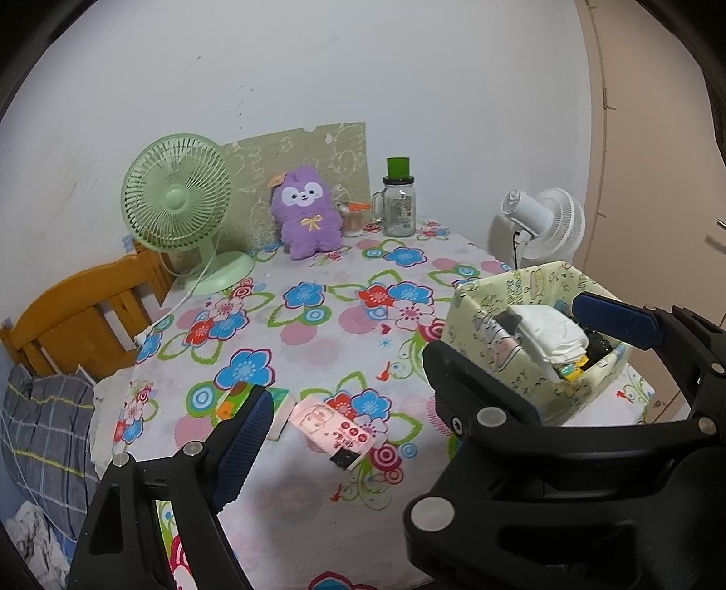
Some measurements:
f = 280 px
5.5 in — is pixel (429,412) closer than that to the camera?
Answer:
no
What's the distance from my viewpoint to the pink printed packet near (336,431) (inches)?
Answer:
The distance between the lens and the pink printed packet near (336,431) is 9.8 in.
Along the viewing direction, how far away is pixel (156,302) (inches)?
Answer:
The estimated depth of pixel (156,302) from the camera is 24.2 in.
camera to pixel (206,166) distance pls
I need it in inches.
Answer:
Pixel (206,166) is at a depth of 14.0 in.
